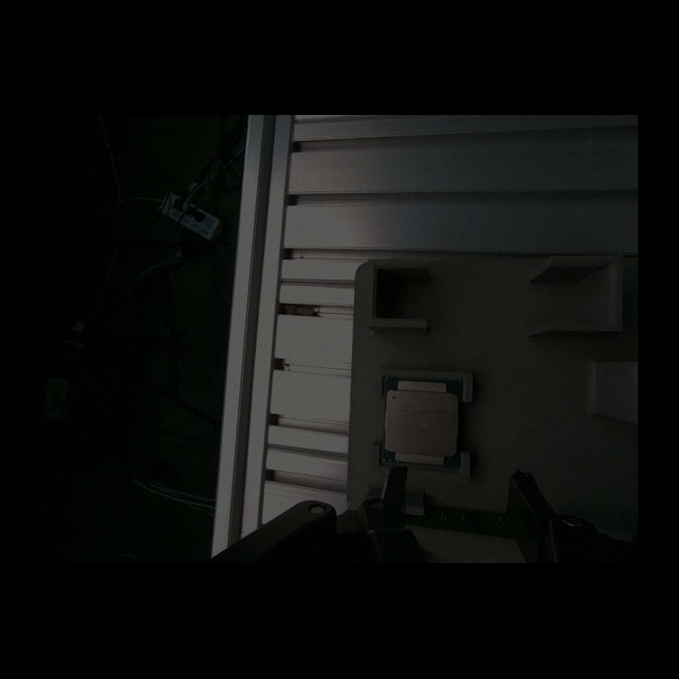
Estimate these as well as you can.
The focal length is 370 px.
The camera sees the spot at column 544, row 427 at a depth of 0.208 meters.
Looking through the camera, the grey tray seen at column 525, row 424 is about 0.210 meters away.
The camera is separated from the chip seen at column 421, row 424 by 0.214 meters.
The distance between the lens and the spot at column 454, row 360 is 0.221 meters.
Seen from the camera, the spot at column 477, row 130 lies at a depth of 0.234 meters.
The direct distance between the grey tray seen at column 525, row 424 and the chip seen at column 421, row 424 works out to 0.060 meters.
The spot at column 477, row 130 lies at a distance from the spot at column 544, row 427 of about 0.188 meters.
